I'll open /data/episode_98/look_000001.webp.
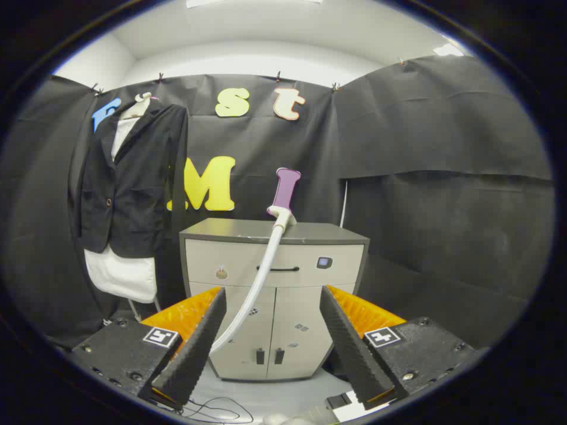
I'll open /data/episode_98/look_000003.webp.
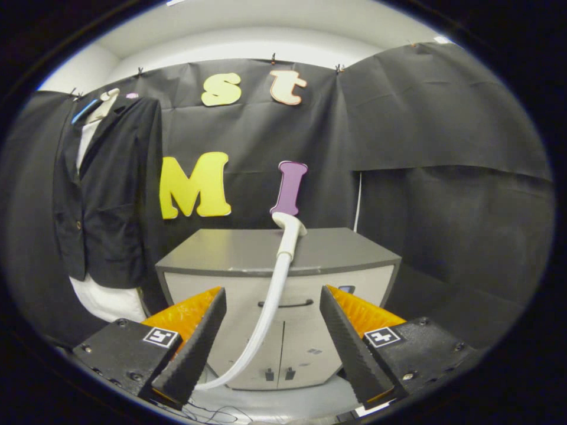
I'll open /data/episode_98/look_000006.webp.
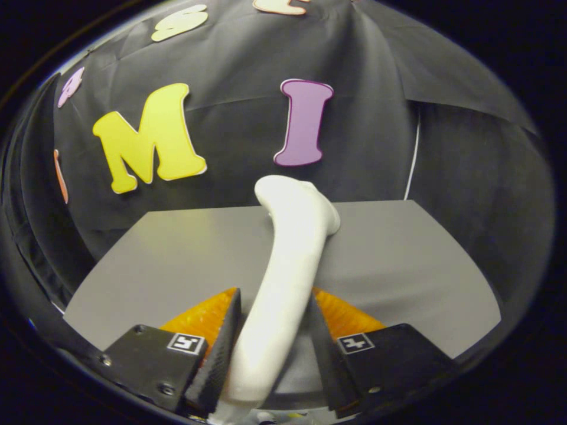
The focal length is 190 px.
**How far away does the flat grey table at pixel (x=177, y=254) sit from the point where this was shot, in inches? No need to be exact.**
8 inches

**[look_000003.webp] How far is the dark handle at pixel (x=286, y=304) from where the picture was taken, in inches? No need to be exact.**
13 inches

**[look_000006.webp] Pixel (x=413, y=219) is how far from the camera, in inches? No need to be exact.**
9 inches

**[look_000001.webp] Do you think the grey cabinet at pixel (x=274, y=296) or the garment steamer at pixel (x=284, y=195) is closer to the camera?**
The grey cabinet

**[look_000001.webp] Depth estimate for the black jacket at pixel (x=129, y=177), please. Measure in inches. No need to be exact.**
17 inches

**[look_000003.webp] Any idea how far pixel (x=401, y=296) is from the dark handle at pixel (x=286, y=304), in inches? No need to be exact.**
22 inches

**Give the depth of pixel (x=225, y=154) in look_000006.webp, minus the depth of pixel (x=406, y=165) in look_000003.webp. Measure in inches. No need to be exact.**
-4 inches

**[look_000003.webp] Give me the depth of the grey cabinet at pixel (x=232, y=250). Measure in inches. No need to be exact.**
17 inches

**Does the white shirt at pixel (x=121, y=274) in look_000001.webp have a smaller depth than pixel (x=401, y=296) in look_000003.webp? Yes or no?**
Yes

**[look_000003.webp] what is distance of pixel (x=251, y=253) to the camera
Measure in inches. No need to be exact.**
16 inches

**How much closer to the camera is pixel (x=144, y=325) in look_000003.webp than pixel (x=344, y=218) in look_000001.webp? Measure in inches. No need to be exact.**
38 inches

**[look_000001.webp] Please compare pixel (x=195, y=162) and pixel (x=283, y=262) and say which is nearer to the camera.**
Pixel (x=283, y=262)

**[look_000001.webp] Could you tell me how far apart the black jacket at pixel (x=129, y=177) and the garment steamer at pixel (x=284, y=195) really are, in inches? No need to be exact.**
29 inches

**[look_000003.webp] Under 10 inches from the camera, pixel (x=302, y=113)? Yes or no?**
No

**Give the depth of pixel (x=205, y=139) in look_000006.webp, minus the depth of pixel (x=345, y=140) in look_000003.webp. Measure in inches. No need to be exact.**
-15 inches

